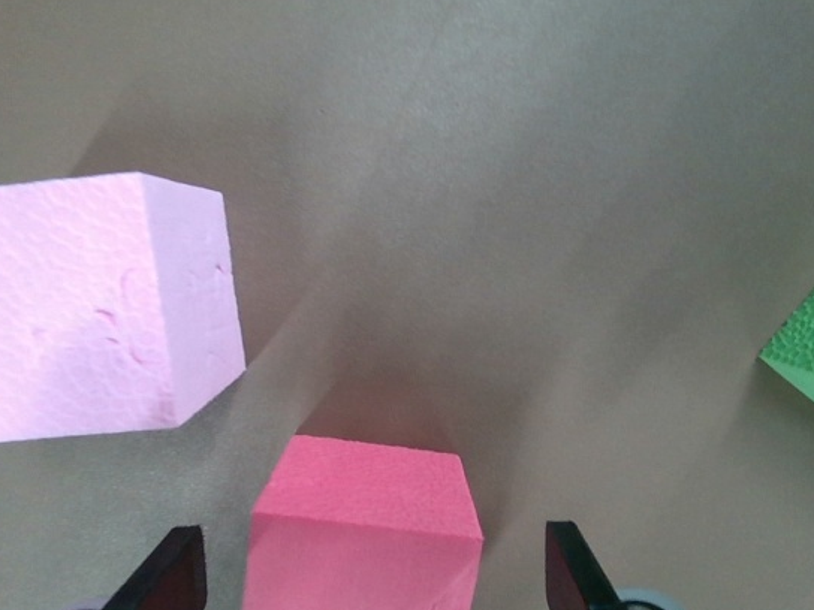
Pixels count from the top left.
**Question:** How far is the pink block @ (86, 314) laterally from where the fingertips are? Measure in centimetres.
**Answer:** Left by 6.5 centimetres.

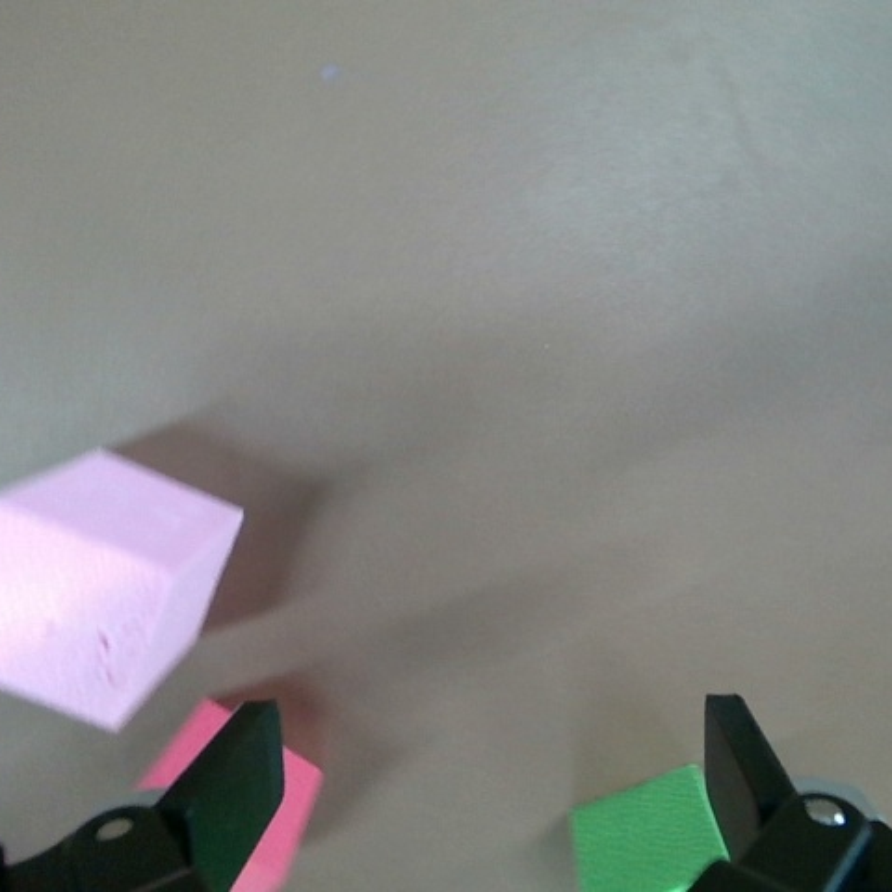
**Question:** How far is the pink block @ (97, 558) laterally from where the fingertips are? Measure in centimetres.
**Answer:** Left by 12.6 centimetres.

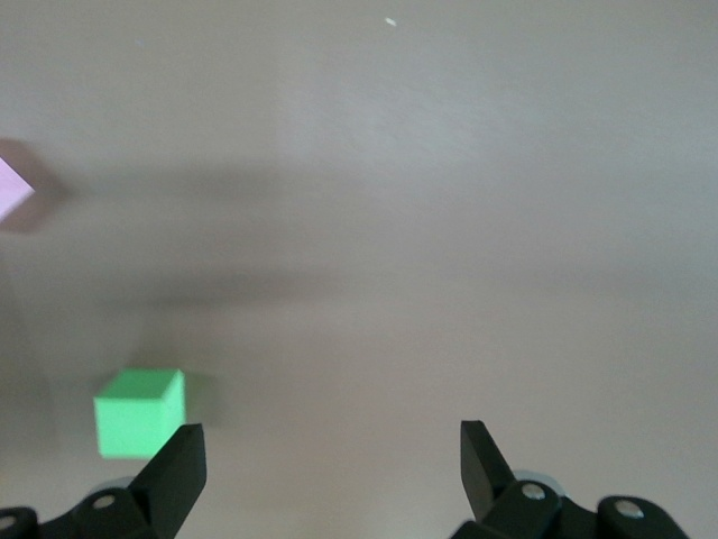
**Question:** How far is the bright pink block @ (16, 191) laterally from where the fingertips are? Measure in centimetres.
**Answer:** Left by 28.9 centimetres.

